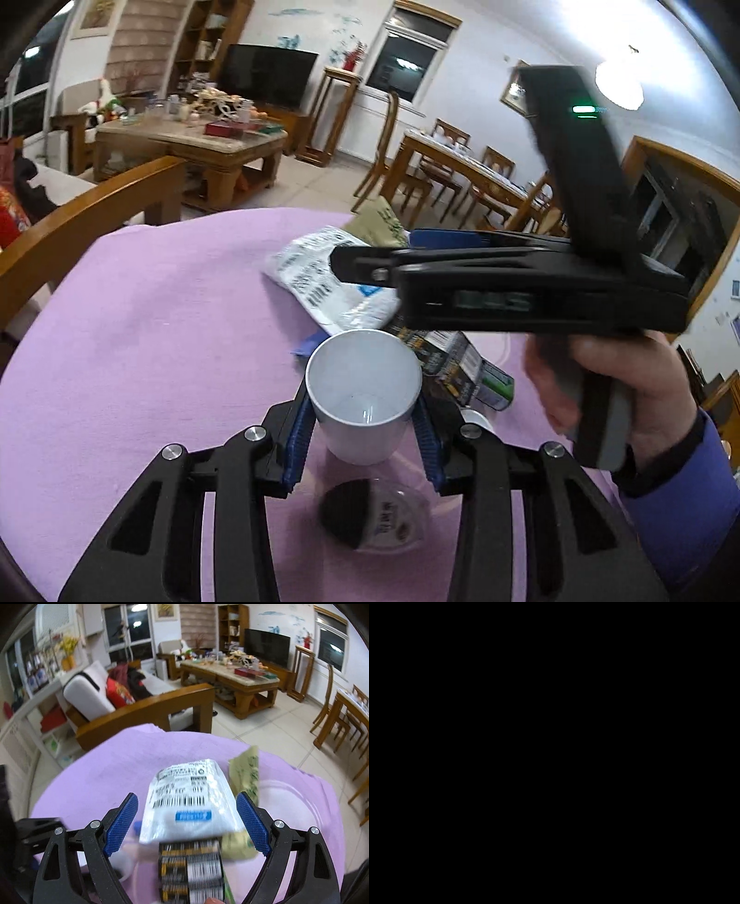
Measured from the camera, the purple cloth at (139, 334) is thirteen centimetres away.
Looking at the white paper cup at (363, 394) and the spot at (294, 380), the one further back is the spot at (294, 380).
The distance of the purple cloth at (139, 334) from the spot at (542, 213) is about two hundred two centimetres.
